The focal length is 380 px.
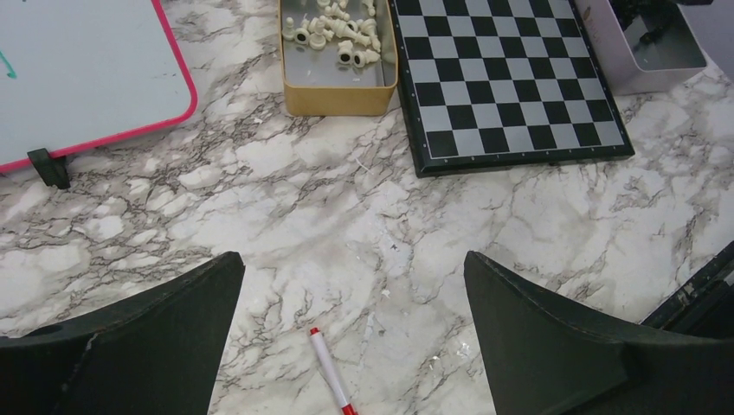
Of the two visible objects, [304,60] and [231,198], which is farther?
[304,60]

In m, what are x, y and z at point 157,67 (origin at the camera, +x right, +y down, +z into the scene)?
(-0.183, -0.125, 0.320)

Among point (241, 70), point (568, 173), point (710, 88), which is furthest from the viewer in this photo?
point (710, 88)

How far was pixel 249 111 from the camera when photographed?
0.398 metres

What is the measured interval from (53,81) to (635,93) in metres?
0.651

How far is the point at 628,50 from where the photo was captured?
0.459m

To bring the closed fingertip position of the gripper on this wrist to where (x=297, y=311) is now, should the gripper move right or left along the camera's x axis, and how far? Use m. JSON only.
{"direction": "left", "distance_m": 0.060}

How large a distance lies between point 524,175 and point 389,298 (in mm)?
217

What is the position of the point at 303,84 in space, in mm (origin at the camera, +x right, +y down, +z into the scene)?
(-75, -142, 417)

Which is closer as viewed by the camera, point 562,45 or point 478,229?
point 478,229

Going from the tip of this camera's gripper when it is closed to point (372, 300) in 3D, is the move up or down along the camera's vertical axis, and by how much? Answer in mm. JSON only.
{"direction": "down", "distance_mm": 67}

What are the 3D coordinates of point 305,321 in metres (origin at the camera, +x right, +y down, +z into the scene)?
(-0.059, 0.101, 0.345)

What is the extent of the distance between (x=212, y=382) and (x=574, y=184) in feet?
1.467

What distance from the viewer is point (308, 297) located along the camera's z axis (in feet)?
1.152

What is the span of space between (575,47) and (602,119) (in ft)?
0.359

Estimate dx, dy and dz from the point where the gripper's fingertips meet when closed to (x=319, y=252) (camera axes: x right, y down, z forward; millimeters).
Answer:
(-42, 21, 217)

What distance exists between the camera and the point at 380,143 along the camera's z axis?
41.4 centimetres

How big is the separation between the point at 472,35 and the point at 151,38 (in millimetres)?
354

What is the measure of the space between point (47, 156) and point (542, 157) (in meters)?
0.485

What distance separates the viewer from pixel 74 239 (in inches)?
13.01

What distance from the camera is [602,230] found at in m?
0.433

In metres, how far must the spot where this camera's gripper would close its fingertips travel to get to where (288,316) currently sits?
0.220

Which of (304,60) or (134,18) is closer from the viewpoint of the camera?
(134,18)

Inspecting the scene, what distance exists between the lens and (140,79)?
32.0 centimetres

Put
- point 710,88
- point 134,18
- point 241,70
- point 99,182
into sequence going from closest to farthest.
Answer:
point 134,18, point 99,182, point 241,70, point 710,88

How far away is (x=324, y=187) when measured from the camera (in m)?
0.387

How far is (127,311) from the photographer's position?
8.6 cm
